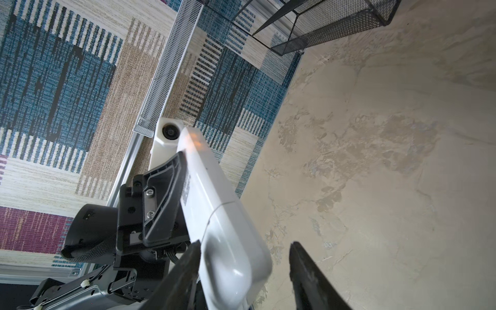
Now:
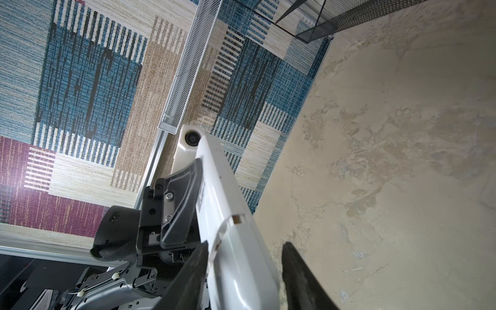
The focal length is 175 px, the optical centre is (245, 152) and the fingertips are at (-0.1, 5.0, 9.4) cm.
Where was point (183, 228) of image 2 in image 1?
[167, 224]
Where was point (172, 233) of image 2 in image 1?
[156, 229]
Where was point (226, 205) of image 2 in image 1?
[216, 195]
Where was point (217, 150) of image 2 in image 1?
[200, 142]
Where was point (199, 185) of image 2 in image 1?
[183, 179]
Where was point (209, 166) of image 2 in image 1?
[193, 158]
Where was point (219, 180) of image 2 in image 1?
[206, 172]
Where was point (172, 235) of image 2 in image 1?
[156, 232]
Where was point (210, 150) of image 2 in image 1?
[193, 142]
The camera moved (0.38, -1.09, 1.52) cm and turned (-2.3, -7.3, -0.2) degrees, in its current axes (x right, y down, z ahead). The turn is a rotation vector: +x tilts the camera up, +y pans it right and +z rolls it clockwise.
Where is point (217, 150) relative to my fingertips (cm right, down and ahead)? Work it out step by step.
In image 1: (200, 142)
Lens distortion: small, but non-square pixels can throw off triangulation
Depth ≈ 14.2 cm
Right of the camera = (x - centre x) · depth / focal length = (217 - 245) · 14.2 / 175 = -2.3 cm
Down from the camera = (y - centre y) · depth / focal length = (150 - 152) · 14.2 / 175 = -0.2 cm
From the fingertips = (right, down, depth) - fingertips = (-2.3, -0.2, 14.2) - (-0.1, 5.0, 9.4) = (-2.2, -5.2, 4.8) cm
Would the fingertips close on that exact spot? no
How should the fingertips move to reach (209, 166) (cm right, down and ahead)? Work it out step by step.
In image 1: (193, 158)
Lens distortion: small
Without the rotation = (193, 158) rotated by (2.3, 7.3, 0.2) degrees = (217, 151)
Shift in y = 151 - 166 = -15 px
Pixels from centre = 151 - 152 = -1 px
Depth = (focal length · move down - pixels from centre · move ahead) / shift = (175 · (-1.09) - (-1) · 1.52) / (-15) = (-190.75 - (-1.52)) / (-15) = -189.23 / (-15) = 12.6 cm
Right of the camera = (x - centre x) · depth / focal length = (209 - 245) · 12.6 / 175 = -2.6 cm
Down from the camera = (y - centre y) · depth / focal length = (166 - 152) · 12.6 / 175 = 1.0 cm
From the fingertips = (right, down, depth) - fingertips = (-2.6, 1.0, 12.6) - (-0.1, 5.0, 9.4) = (-2.5, -4.0, 3.2) cm
Would the fingertips close on that exact spot? no
